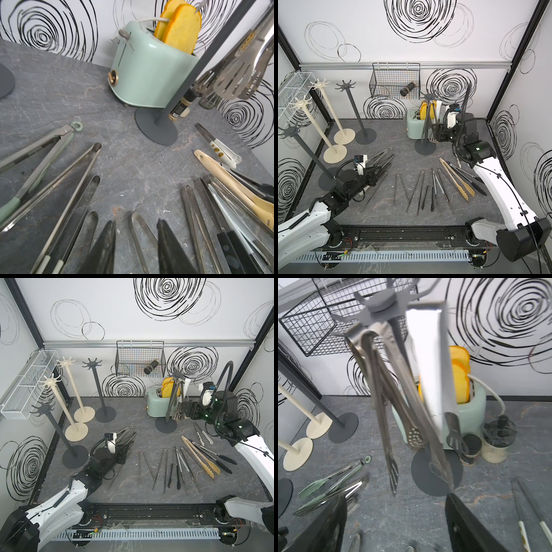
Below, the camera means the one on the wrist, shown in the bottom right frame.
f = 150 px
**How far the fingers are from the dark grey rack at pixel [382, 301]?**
Distance is 13.9 cm.

